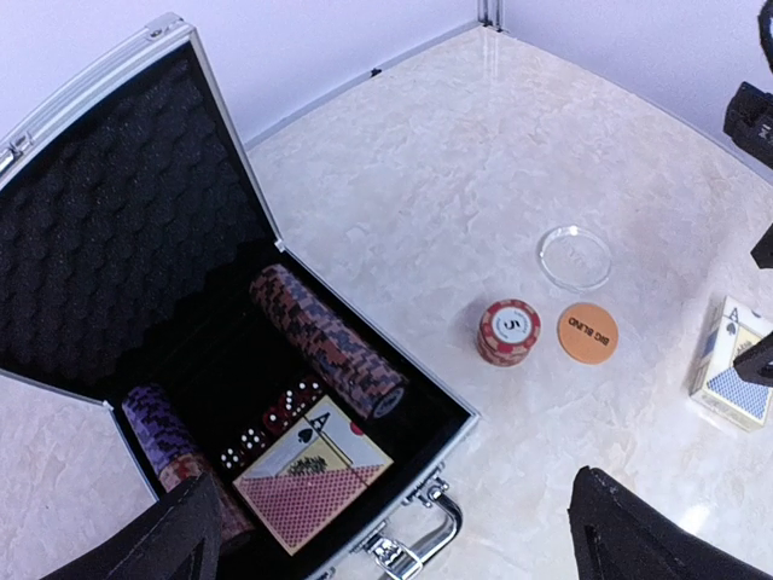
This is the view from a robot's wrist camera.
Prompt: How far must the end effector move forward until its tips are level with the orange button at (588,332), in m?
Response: Close to 0.188 meters.

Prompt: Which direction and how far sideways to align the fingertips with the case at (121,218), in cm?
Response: Maybe 15.2 centimeters to the left.

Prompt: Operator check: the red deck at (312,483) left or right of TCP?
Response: The answer is left.

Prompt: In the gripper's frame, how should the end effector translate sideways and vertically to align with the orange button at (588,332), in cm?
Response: Go 15.0 centimeters to the right and 7.1 centimeters down.

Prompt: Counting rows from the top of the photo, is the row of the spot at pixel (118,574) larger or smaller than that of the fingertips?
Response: The row number is larger for the spot at pixel (118,574).

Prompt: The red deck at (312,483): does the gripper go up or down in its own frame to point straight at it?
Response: For pointing at the red deck at (312,483), the required vertical shift in the tool frame is down.

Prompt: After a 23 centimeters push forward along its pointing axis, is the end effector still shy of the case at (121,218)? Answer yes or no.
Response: no

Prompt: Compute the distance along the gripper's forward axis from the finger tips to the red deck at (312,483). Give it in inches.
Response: Still 4.2 inches.

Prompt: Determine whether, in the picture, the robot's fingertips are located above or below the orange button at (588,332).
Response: In the picture, the robot's fingertips are below the orange button at (588,332).

